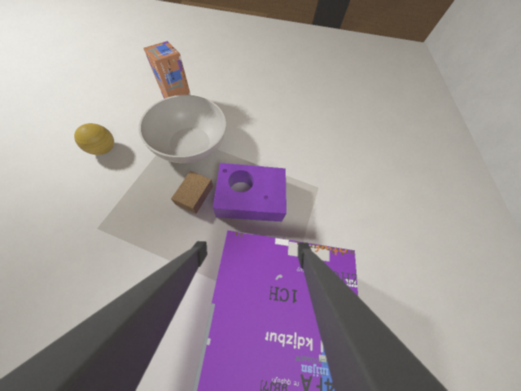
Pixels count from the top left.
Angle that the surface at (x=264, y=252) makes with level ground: 0 degrees
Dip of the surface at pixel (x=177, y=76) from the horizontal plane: 90 degrees
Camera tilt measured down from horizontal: 64 degrees
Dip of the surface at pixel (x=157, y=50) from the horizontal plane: 0 degrees
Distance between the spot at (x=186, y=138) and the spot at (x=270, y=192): 23 cm
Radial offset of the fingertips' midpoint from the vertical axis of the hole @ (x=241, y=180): 14 cm
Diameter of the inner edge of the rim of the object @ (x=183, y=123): 15 cm
